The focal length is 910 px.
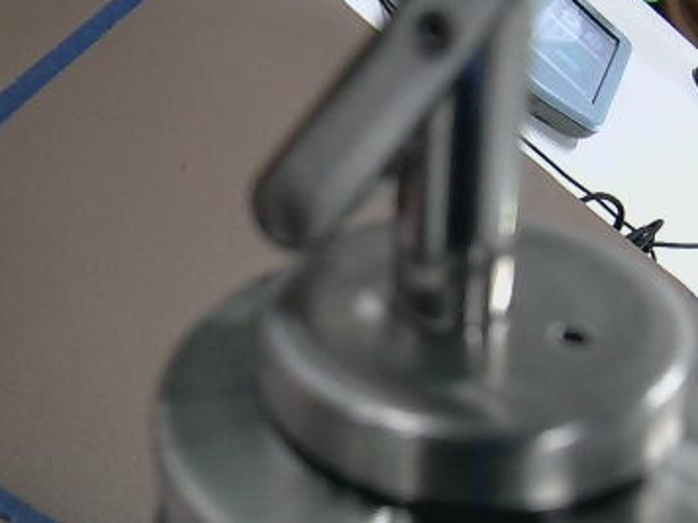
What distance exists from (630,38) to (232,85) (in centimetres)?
75.1

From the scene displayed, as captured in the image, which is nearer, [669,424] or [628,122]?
[669,424]

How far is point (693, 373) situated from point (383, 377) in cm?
4.7

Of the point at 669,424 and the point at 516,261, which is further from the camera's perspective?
the point at 516,261

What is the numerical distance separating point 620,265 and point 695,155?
948 millimetres

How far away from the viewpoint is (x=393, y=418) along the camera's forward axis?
0.390 feet

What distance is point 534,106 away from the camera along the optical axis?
843mm

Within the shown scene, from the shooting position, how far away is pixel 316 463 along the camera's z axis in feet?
0.412

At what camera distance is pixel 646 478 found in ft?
0.409

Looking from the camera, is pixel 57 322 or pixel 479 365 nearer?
pixel 479 365

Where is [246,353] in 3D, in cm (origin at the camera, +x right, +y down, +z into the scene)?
(-1.7, 1.5, 14.6)

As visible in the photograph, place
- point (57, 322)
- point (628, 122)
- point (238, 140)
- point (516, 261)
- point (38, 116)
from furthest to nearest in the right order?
point (628, 122)
point (238, 140)
point (38, 116)
point (57, 322)
point (516, 261)

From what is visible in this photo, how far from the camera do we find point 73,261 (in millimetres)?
365

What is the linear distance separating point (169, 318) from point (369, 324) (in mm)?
254

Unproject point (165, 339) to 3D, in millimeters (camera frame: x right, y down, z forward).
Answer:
(-75, 32, 369)

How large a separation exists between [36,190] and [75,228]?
2.2cm

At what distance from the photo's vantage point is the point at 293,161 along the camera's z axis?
11.2 centimetres

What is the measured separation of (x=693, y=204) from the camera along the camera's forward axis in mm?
950

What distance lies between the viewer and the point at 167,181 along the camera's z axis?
0.419m

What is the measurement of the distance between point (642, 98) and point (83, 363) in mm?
835

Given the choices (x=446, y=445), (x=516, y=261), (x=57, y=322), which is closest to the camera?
(x=446, y=445)

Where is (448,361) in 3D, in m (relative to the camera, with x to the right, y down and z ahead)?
(0.014, 0.014, 0.127)

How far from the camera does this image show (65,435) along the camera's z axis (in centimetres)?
32.1
